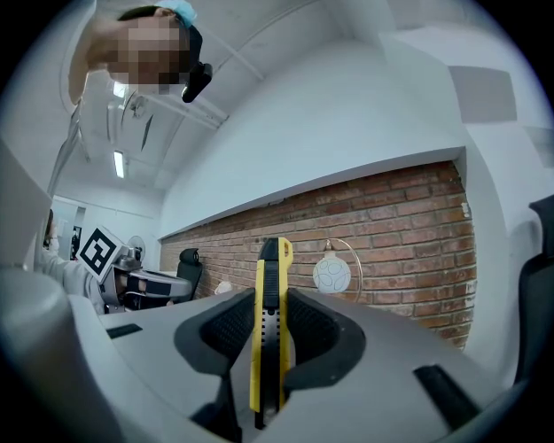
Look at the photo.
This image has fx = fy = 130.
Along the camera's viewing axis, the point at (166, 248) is 269.4 cm out.
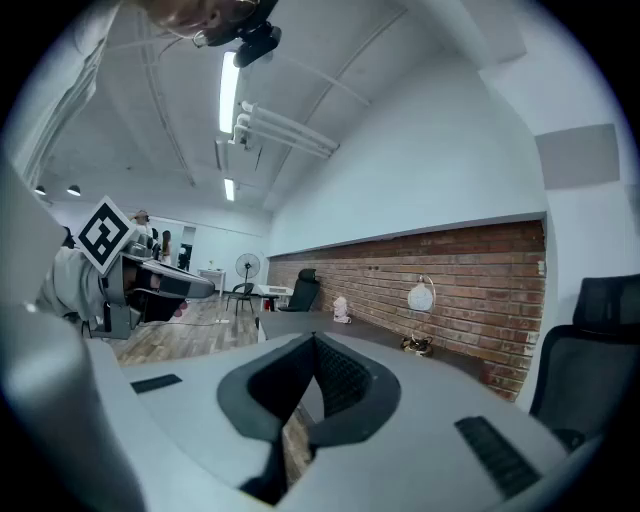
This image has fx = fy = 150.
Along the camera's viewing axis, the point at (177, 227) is 384.5 cm out.
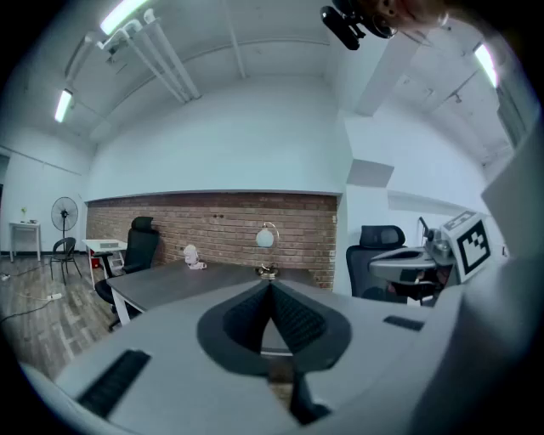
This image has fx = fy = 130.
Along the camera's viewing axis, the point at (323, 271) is 106.2 cm out.
